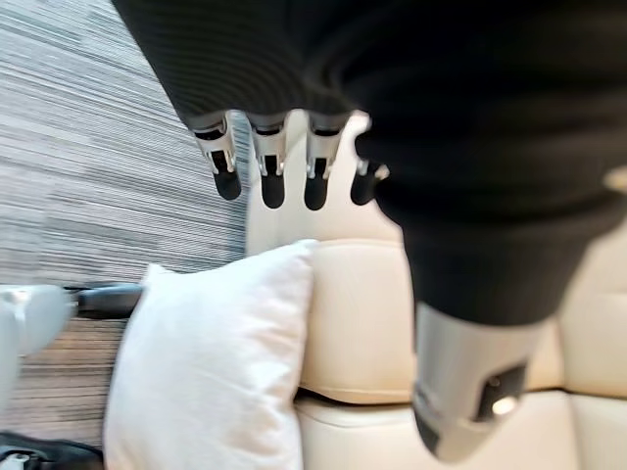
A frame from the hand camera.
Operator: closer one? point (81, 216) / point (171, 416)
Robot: Point (171, 416).
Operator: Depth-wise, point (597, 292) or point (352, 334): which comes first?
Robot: Point (352, 334).
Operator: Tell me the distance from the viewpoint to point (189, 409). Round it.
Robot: 36 cm.
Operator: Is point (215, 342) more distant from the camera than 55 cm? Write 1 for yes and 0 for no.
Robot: 0
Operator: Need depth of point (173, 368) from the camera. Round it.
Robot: 39 cm.
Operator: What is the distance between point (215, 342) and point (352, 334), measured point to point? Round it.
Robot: 16 cm.
